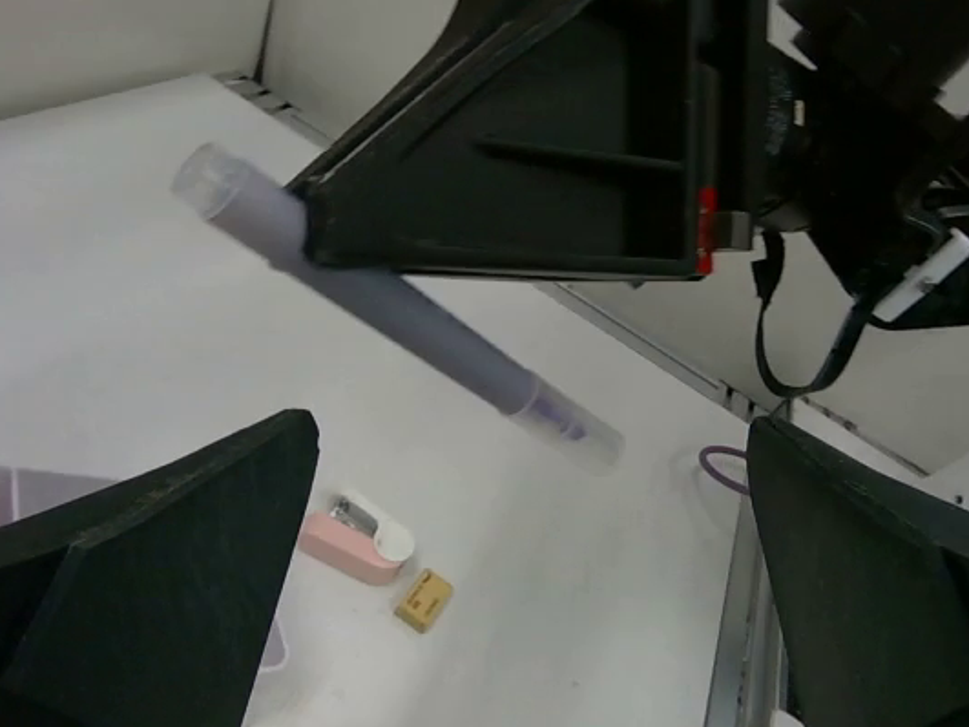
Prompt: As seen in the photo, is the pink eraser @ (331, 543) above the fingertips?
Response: No.

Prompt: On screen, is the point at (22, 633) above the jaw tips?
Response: No.

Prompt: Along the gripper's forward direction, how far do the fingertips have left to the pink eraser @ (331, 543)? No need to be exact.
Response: The gripper's remaining advance to be level with the pink eraser @ (331, 543) is 4 in.

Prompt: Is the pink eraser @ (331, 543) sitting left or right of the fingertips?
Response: With respect to the fingers, the pink eraser @ (331, 543) is located on the left.

